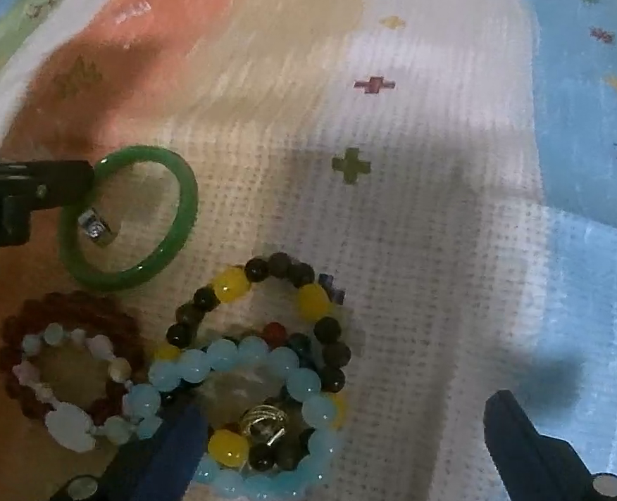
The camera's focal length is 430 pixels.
**Which of these two is further from the camera: the pastel-striped cloth at <601, 184>, the spot at <47, 53>?
A. the spot at <47, 53>
B. the pastel-striped cloth at <601, 184>**
A.

**Which of these two is further from the camera: the spot at <411, 68>, the spot at <129, 389>?
A. the spot at <129, 389>
B. the spot at <411, 68>**
B.

**Which of these two is further from the camera: the spot at <22, 115>, the spot at <377, 384>?
A. the spot at <22, 115>
B. the spot at <377, 384>**
A.

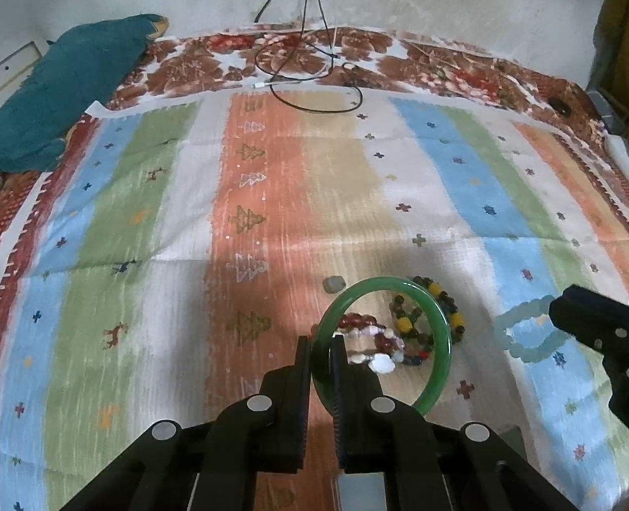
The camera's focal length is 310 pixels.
**Which of these two is further from the camera: the red-brown floral spread at <439, 73>, the striped cloth at <294, 182>?
A. the striped cloth
B. the red-brown floral spread**
B.

**Which of these two is further from the camera: the spot at <380, 288>, the spot at <429, 215>?
A. the spot at <380, 288>
B. the spot at <429, 215>**
B.

**Which of these two is further from the camera: the spot at <280, 134>, the spot at <132, 432>?
A. the spot at <132, 432>
B. the spot at <280, 134>**
B.

